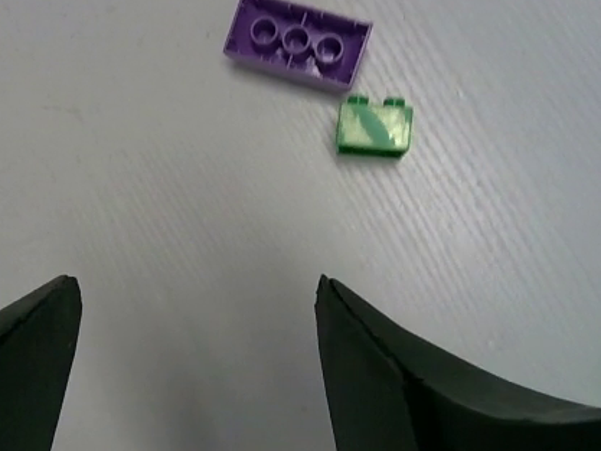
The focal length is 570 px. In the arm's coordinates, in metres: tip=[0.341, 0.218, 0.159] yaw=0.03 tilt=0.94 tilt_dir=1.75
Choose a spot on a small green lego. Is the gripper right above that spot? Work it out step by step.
Small green lego: at (375, 126)
Spot straight below the gripper: (264, 273)
Offset right in the picture ~ 0.053 m
Offset up in the picture ~ 0.066 m
Picture right, in the arm's axes = (cos(yaw), sin(yaw)) = (cos(0.03), sin(0.03)) = (1.000, 0.030)
Picture up, in the arm's axes = (-sin(yaw), cos(yaw)) = (-0.030, 1.000)
Move = offset right * picture right + offset up * picture up = 0.053 * (1.000, 0.030) + 0.066 * (-0.030, 1.000) = (0.051, 0.068) m
New position = tip + move = (0.341, 0.218) + (0.051, 0.068) = (0.392, 0.286) m
Distance to move = sqrt(0.051**2 + 0.068**2) = 0.085 m
Lined up (within 0.02 m)? 0.085 >= 0.02, so no
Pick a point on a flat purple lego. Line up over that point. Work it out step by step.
Flat purple lego: at (297, 38)
Spot straight below the gripper: (264, 273)
Offset right in the picture ~ 0.017 m
Offset up in the picture ~ 0.116 m
Picture right, in the arm's axes = (cos(yaw), sin(yaw)) = (cos(0.03), sin(0.03)) = (1.000, 0.030)
Picture up, in the arm's axes = (-sin(yaw), cos(yaw)) = (-0.030, 1.000)
Move = offset right * picture right + offset up * picture up = 0.017 * (1.000, 0.030) + 0.116 * (-0.030, 1.000) = (0.014, 0.117) m
New position = tip + move = (0.341, 0.218) + (0.014, 0.117) = (0.355, 0.335) m
Distance to move = sqrt(0.014**2 + 0.117**2) = 0.118 m
Lined up already (within 0.02 m)? 0.118 >= 0.02, so no
